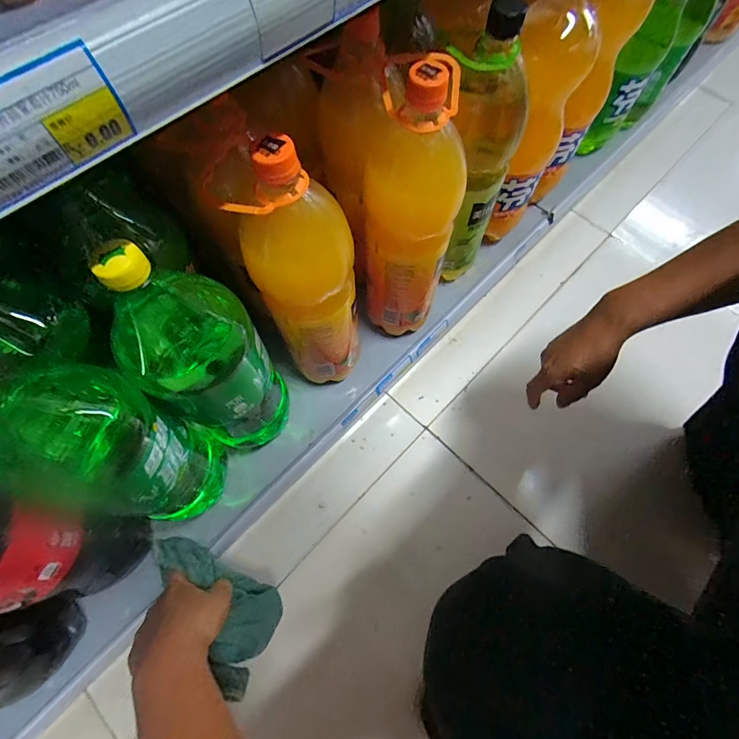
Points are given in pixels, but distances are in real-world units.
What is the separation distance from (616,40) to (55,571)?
735mm

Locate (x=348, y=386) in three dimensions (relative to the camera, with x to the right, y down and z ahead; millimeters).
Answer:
(-29, 24, 547)

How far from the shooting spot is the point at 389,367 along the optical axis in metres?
0.562

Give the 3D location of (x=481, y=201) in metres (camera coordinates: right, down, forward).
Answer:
(0.131, -0.195, 0.456)

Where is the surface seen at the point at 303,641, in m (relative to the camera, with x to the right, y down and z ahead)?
(-0.094, 0.388, 0.559)

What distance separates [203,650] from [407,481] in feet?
1.220

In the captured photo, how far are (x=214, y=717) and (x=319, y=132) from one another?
530 millimetres

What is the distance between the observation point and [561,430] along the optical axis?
0.651m

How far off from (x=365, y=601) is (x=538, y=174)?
64.2 cm

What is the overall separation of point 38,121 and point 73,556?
1.078 feet

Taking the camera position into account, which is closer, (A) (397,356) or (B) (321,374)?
(B) (321,374)

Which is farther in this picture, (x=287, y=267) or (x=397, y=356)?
(x=397, y=356)

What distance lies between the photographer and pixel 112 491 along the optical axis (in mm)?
339

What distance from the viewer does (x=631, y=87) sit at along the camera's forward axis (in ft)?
1.857

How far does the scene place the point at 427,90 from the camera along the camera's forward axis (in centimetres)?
27.9

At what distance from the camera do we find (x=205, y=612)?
365 millimetres

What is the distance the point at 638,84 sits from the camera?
1.869ft

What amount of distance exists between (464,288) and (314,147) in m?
0.293

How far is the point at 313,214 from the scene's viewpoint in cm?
29.7

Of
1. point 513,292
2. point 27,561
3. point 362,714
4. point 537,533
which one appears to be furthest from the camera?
point 513,292

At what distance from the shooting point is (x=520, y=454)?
654 mm

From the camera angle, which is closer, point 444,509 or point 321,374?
point 321,374

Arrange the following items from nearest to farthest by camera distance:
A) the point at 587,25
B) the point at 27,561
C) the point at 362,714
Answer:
the point at 27,561 < the point at 587,25 < the point at 362,714
